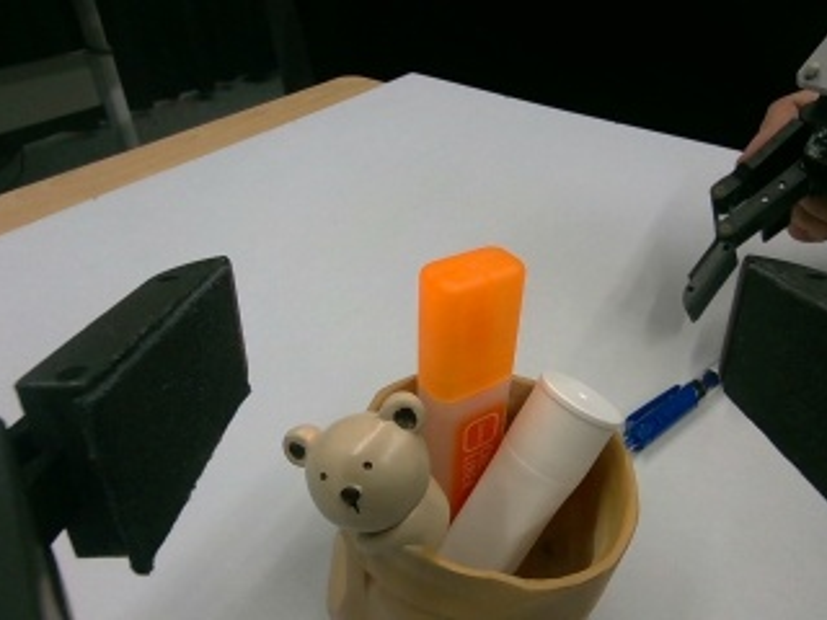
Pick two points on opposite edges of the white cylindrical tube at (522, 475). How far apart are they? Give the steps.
True span: about 2.1 cm
Endpoints: (494, 458), (562, 499)
Apparent span = sqrt((562 - 494)^2 + (499 - 458)^2) = 79 px
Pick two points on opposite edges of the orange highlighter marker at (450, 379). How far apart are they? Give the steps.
True span: about 2.6 cm
Endpoints: (417, 379), (510, 381)
Apparent span = sqrt((510 - 417)^2 + (381 - 379)^2) = 93 px
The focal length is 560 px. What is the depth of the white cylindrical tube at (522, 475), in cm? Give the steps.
Depth = focal length * true span / apparent span = 560 * 2.1 / 79 = 14.9 cm
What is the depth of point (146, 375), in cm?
6.9
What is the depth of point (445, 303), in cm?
13.2
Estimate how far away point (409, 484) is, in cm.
12.0
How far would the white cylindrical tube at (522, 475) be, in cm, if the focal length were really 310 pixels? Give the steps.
Depth = focal length * true span / apparent span = 310 * 2.1 / 79 = 8.2 cm
